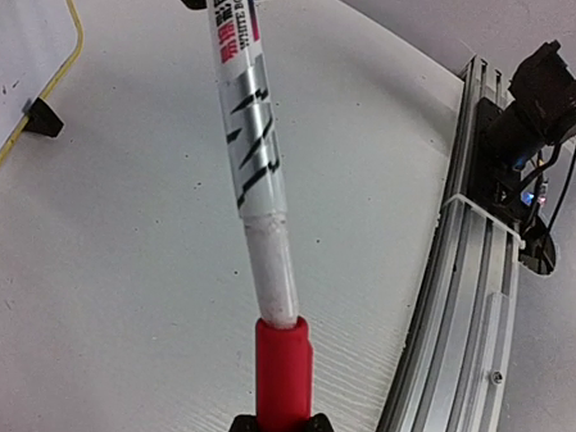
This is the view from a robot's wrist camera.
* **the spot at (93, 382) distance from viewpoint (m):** 0.22
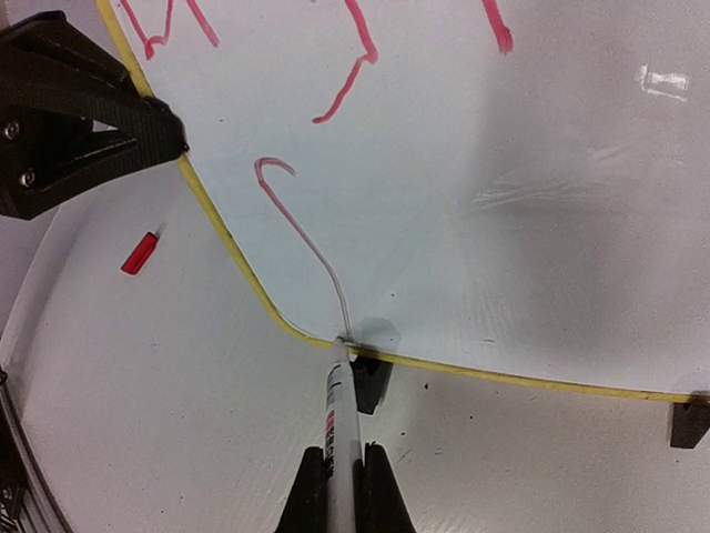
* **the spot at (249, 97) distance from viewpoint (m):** 0.09
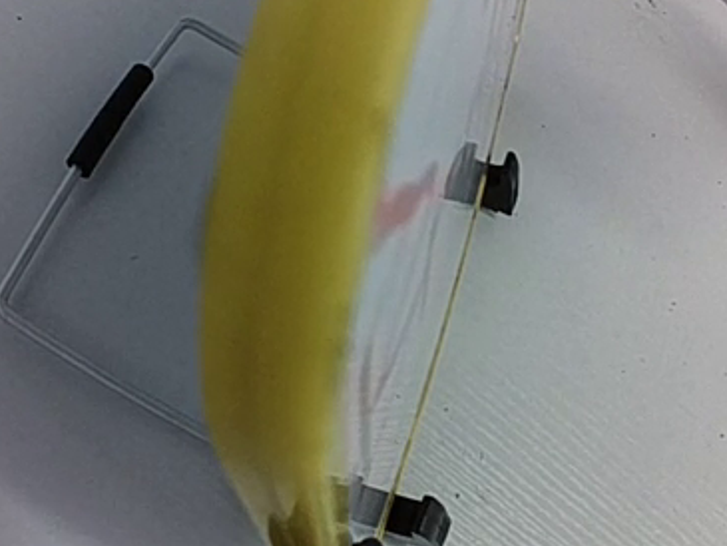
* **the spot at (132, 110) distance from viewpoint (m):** 0.26
